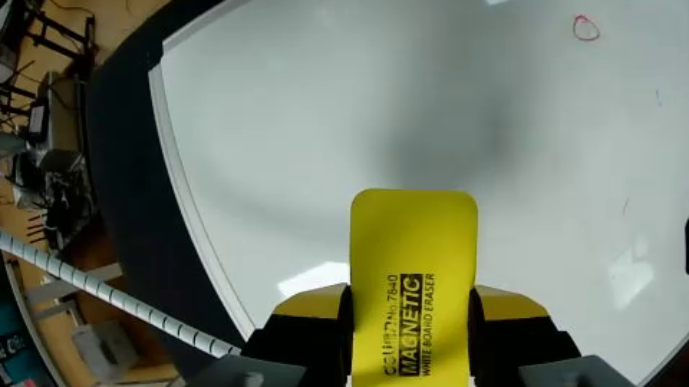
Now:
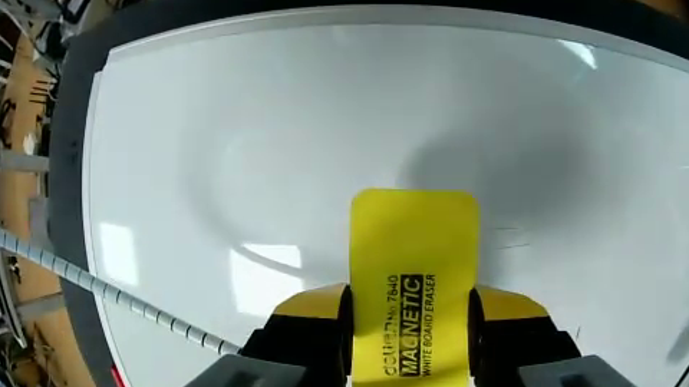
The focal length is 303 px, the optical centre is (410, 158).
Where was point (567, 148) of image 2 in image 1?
out of view
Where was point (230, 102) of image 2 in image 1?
[357, 3]
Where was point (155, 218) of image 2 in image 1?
[310, 136]
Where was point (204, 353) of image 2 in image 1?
hidden
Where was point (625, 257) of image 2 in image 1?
[651, 36]
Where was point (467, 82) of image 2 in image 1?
out of view
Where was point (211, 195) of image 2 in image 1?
[375, 75]
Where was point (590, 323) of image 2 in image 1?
[659, 83]
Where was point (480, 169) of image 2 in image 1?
out of view
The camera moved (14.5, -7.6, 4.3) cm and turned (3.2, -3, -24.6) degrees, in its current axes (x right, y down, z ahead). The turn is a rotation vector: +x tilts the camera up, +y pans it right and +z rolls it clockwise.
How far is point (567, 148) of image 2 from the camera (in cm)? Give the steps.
Match in image 1: out of view, so can't triangulate
Depth ≈ 19.1 cm
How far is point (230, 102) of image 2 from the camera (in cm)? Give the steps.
Match in image 1: (357, 3)
Lens distortion: too large to triangulate
Depth ≈ 17.9 cm
